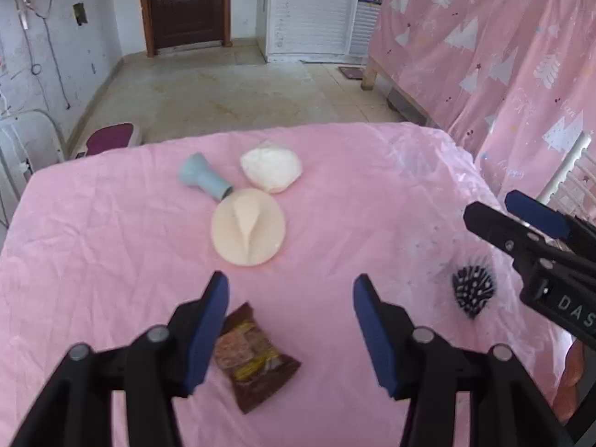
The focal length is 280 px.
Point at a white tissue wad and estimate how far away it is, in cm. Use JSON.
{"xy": [272, 167], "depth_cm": 24.7}
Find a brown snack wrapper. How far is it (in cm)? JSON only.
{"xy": [246, 356], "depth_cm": 15.4}
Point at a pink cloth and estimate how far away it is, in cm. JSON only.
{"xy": [108, 243], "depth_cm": 21.1}
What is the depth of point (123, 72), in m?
2.095
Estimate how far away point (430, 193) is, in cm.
27.0
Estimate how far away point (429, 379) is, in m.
0.057
